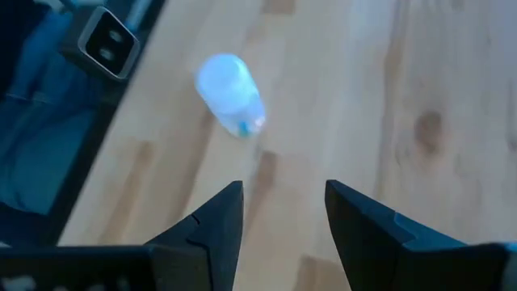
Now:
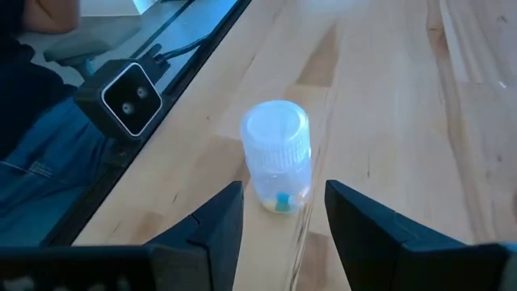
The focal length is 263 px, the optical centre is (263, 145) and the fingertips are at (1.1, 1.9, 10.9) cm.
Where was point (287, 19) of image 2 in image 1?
out of view
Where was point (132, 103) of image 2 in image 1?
[110, 48]
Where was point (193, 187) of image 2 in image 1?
[176, 119]
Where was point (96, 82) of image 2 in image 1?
[74, 34]
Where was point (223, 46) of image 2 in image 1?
out of view
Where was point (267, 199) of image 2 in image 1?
[232, 129]
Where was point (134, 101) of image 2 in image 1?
[110, 46]
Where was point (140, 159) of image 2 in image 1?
[128, 97]
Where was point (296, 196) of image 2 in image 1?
[253, 125]
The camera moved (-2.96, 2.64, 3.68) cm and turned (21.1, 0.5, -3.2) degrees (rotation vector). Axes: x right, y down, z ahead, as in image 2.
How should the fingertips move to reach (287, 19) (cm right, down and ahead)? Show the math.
In image 1: out of view, so can't triangulate
Depth by eye ≈ 31.4 cm
Right of the camera = (x - centre x) * depth / focal length = (287 - 263) * 31.4 / 263 = 2.9 cm
Down from the camera = (y - centre y) * depth / focal length = (19 - 145) * 31.4 / 263 = -15.0 cm
From the fingertips = (right, down, depth) - fingertips = (2.9, -15.0, 31.4) - (1.1, 1.9, 10.9) = (1.8, -16.9, 20.5) cm
If I closed now, would that point be between the fingertips? no
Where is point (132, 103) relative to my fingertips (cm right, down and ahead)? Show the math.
In image 1: (110, 48)
Lens distortion: small
With the camera's turn undone = (110, 48) rotated by (-21.1, -0.5, 3.2) degrees = (120, 141)
Parallax in y = 141 - 103 = 38 px
Pixels from centre = 141 - 145 = -4 px
Depth = (focal length * move down - pixels from centre * move ahead) / parallax = (263 * 2.64 - (-4) * 3.68) / 38 = (694.32 - (-14.72)) / 38 = 709.04 / 38 = 18.7 cm
Right of the camera = (x - centre x) * depth / focal length = (132 - 263) * 18.7 / 263 = -9.3 cm
Down from the camera = (y - centre y) * depth / focal length = (103 - 145) * 18.7 / 263 = -3.0 cm
From the fingertips = (right, down, depth) - fingertips = (-9.3, -3.0, 18.7) - (1.1, 1.9, 10.9) = (-10.4, -4.9, 7.8) cm
If I closed now, would that point be between the fingertips? no
